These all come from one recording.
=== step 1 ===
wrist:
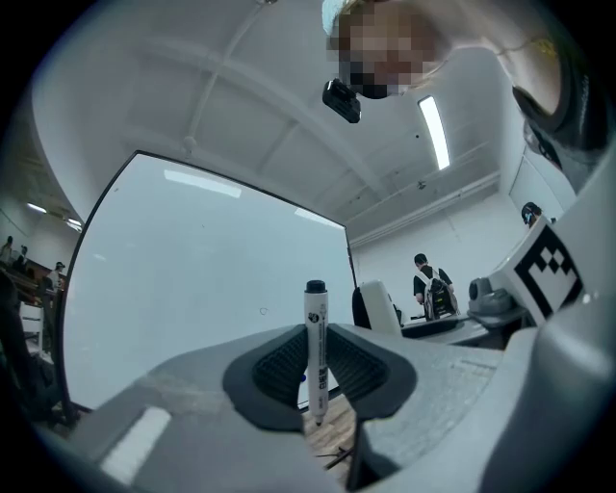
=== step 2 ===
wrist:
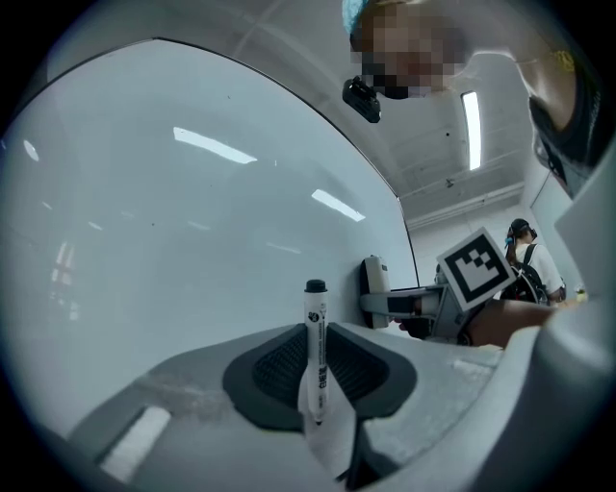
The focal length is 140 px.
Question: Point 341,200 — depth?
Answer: 0.28 metres

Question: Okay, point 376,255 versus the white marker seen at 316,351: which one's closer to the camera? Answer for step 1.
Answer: the white marker seen at 316,351

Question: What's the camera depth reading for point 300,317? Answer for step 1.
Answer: 0.56 metres

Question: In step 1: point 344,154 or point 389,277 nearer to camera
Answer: point 344,154

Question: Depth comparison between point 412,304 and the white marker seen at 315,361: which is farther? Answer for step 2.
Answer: point 412,304

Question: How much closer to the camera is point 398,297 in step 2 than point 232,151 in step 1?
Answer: 1.58 metres

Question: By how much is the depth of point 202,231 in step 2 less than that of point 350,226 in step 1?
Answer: 3.41 metres

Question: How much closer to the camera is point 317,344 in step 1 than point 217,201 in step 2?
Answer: 0.03 metres

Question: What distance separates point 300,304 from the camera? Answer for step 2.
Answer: 0.16 metres

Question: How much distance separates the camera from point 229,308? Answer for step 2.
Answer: 0.11 metres

